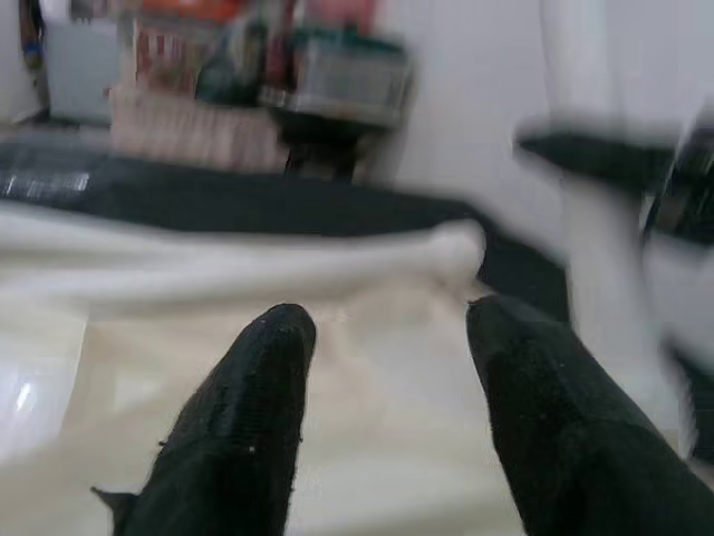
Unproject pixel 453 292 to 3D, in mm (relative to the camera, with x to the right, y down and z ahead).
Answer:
(94, 25, 460)

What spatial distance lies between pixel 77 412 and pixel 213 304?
0.136 m

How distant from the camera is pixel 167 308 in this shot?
327mm

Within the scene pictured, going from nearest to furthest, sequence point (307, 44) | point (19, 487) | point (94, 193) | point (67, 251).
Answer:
point (19, 487) < point (67, 251) < point (94, 193) < point (307, 44)

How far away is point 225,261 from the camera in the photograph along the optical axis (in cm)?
36.2

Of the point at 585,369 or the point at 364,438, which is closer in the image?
the point at 585,369

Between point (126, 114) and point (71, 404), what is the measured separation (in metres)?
1.259

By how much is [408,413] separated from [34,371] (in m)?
0.217

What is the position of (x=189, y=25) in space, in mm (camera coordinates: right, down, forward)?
(-473, -668, 1244)

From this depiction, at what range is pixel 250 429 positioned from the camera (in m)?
0.064

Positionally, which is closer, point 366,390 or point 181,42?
point 366,390

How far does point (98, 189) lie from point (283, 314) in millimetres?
548

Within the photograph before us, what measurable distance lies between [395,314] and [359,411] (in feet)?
0.468

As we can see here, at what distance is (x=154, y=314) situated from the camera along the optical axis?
314mm

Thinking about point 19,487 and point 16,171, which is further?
point 16,171

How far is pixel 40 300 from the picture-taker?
0.300 meters

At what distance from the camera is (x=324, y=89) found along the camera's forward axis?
1.120 metres

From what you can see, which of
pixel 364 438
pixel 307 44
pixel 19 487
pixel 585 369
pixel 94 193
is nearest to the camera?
pixel 585 369

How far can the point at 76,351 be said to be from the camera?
0.271 metres

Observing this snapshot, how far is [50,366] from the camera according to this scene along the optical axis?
25.8 cm

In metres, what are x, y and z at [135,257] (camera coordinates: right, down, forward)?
(-0.174, -0.008, 0.350)

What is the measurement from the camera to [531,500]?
6.9cm

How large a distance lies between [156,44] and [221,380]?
1.438 meters
